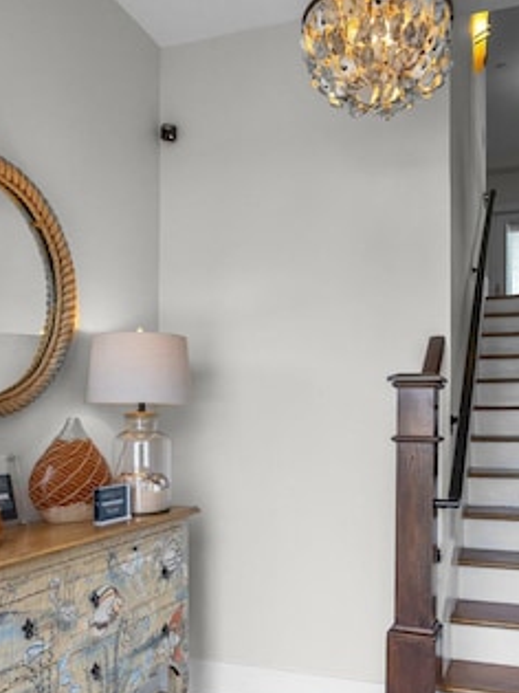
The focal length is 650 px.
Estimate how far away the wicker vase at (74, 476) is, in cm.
213.9
